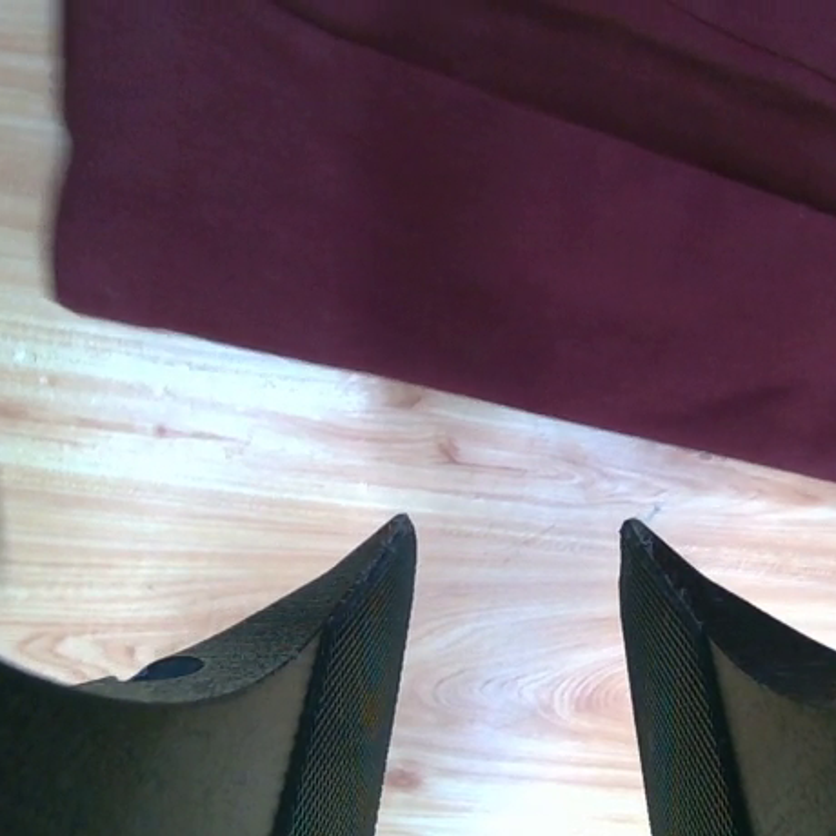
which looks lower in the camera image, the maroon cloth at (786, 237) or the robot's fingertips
In the camera image, the robot's fingertips appear lower than the maroon cloth at (786, 237).
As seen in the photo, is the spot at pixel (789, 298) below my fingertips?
No.
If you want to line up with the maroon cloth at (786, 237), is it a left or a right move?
Right.
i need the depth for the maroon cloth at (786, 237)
About 177 mm from the camera.
